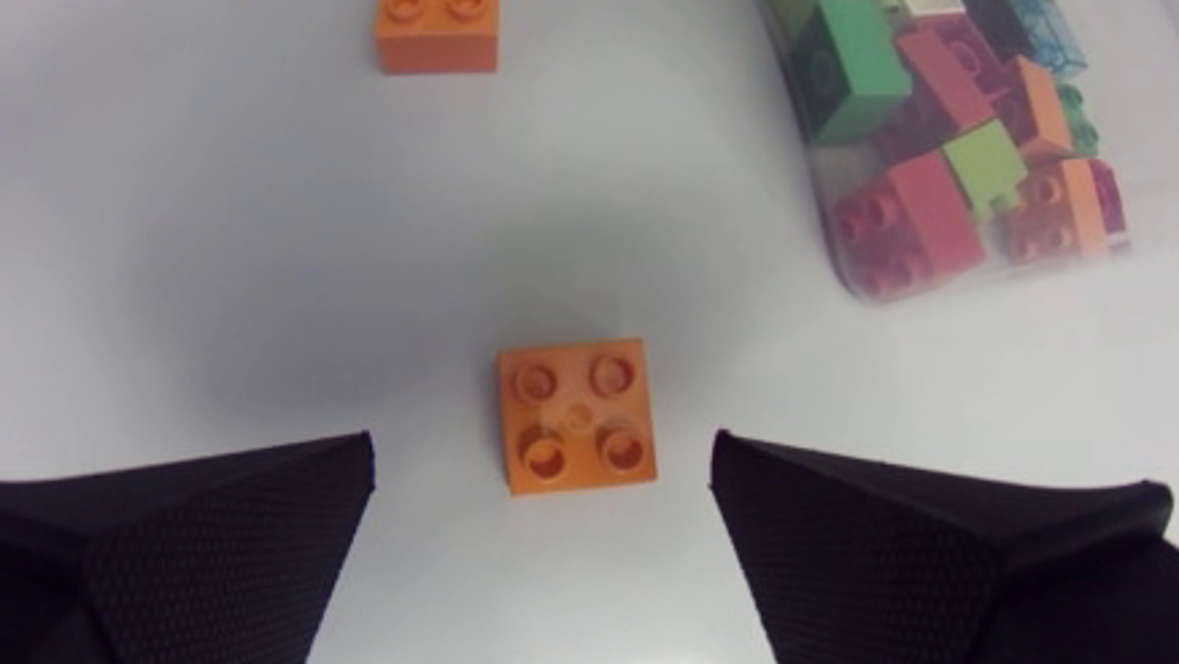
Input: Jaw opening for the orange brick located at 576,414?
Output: 3.2cm
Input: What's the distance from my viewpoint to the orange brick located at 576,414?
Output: 12.6cm
